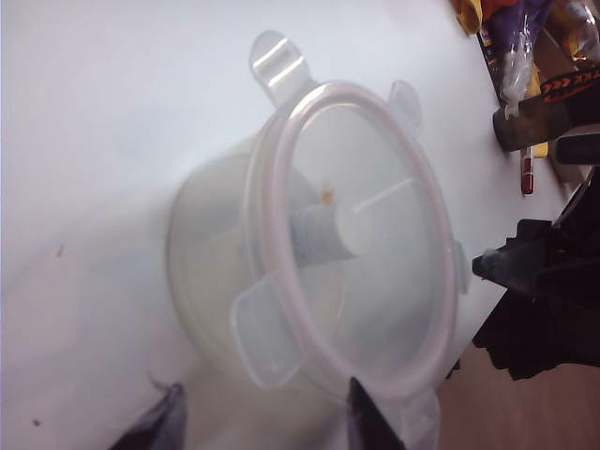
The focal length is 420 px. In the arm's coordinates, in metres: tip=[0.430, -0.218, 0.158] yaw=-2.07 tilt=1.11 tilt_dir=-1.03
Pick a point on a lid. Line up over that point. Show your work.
Lid: at (351, 299)
Going straight down, the gripper lands at: (71, 390)
Error right in the image ≈ 0.135 m
Error up in the image ≈ 0.054 m
Image right, in the arm's axes = (cos(yaw), sin(yaw)) = (cos(-2.07), sin(-2.07)) = (-0.479, -0.878)
Image up, in the arm's axes = (-sin(yaw), cos(yaw)) = (0.878, -0.479)
Move = error right * image right + error up * image up = 0.135 * (-0.479, -0.878) + 0.054 * (0.878, -0.479) = (-0.017, -0.144) m
Goal = tip + move = (0.430, -0.218) + (-0.017, -0.144) = (0.413, -0.362) m
Length of the move = sqrt((-0.017)^2 + (-0.144)^2) = 0.145 m
Lined up before the move (within 0.02 m)? 0.145 >= 0.02, so no
